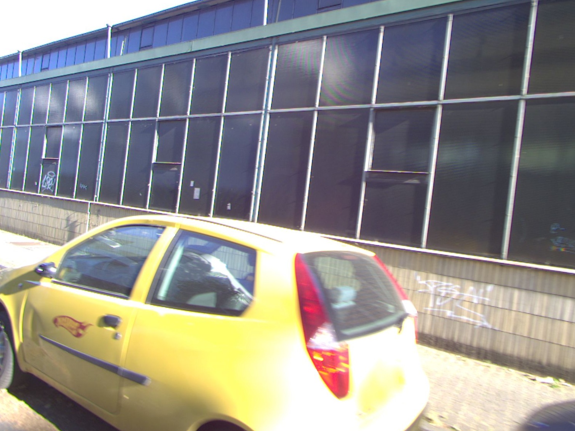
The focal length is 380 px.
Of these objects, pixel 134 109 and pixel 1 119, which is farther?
pixel 1 119

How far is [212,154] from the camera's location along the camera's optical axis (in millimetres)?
7352

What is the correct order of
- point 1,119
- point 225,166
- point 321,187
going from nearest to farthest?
point 321,187, point 225,166, point 1,119

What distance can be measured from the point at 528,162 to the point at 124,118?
8411 millimetres

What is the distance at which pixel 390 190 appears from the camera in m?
5.31

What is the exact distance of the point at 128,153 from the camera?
353 inches

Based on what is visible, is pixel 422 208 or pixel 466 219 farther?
pixel 422 208

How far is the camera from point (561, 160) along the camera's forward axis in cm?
415

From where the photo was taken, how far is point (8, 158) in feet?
41.2

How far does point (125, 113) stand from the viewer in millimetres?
9066

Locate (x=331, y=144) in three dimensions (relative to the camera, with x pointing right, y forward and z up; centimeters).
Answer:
(69, 587, 106)

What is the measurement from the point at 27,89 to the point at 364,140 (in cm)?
1147

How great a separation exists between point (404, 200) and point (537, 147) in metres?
1.68

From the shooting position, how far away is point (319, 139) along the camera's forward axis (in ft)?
19.6

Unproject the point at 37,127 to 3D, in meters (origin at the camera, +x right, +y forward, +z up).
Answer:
(-7.23, 11.51, 2.46)

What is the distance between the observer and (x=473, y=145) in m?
4.71

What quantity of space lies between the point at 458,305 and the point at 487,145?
1963 millimetres

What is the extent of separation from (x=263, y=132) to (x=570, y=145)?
177 inches

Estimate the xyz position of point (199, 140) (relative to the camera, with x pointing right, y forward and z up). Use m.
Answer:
(-1.72, 7.60, 1.43)

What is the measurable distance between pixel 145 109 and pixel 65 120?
3.53 metres

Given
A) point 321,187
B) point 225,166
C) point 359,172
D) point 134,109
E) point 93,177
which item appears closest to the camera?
point 359,172

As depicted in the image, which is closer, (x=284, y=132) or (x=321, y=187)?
(x=321, y=187)

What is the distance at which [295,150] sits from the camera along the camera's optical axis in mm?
6255
